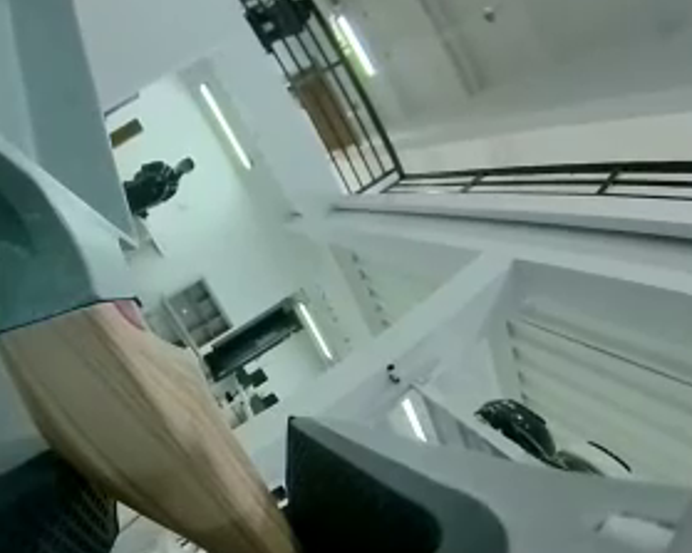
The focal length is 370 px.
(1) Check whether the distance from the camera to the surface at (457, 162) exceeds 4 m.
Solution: Yes.
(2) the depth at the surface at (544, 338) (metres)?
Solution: Around 2.58 m.
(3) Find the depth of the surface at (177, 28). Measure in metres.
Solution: Around 1.82 m.
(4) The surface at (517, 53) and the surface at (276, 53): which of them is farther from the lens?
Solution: The surface at (517, 53).
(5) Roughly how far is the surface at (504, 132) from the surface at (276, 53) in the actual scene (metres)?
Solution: Around 2.86 m.
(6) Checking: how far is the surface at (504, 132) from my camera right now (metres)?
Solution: Around 4.48 m.
